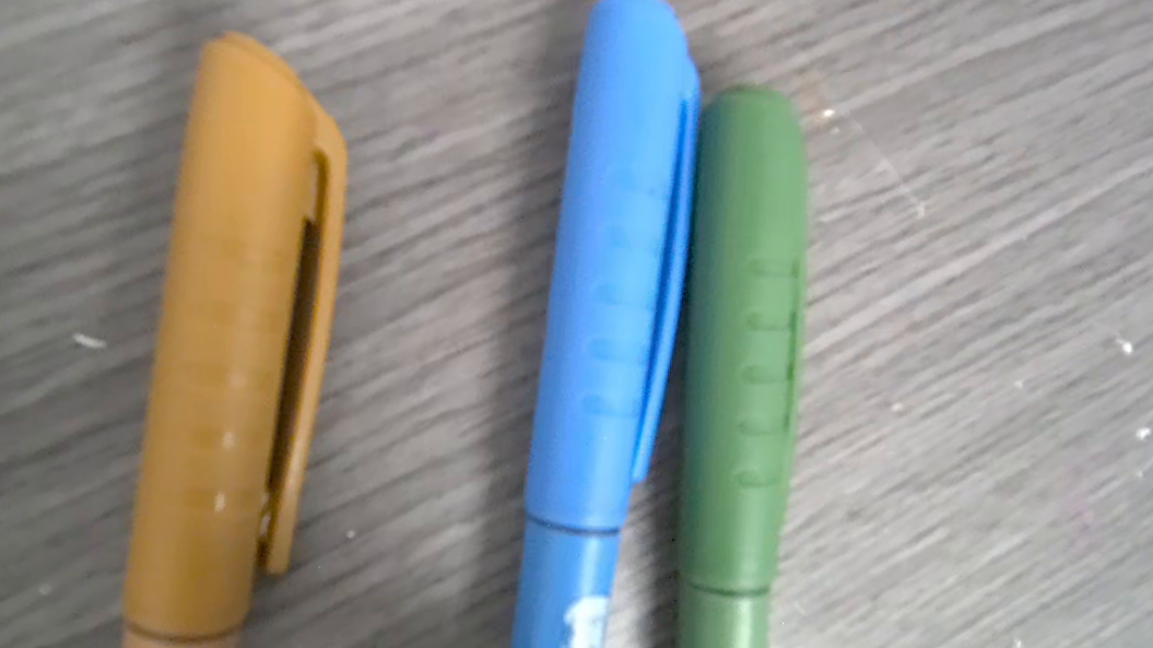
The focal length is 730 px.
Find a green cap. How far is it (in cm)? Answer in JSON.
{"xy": [749, 188], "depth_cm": 9.0}
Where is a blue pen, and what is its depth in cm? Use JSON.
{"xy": [639, 83], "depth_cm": 8.5}
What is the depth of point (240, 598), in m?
0.08
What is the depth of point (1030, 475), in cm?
11.8
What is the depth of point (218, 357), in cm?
7.6
